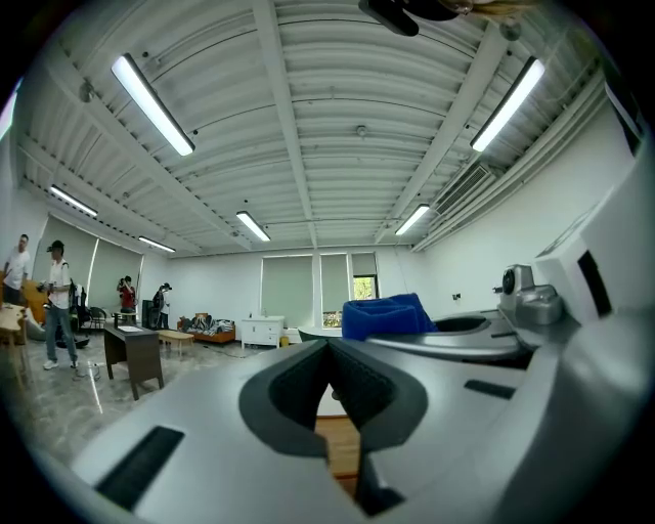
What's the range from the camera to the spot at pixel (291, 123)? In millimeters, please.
Approximately 1159 mm.
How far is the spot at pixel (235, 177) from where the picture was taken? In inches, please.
Approximately 72.7 in.
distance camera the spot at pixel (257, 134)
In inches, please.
Approximately 52.0 in.
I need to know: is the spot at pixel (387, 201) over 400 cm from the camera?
No.
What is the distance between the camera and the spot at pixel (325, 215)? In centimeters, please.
Approximately 307.3 cm.
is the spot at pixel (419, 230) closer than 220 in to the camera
Yes.
